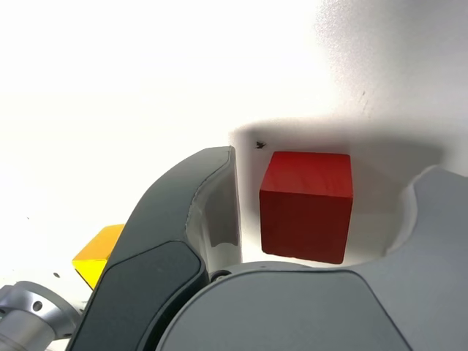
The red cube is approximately 1.5 inches in width.
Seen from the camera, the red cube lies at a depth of 4.8 inches.
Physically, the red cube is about 2.2 inches in length.
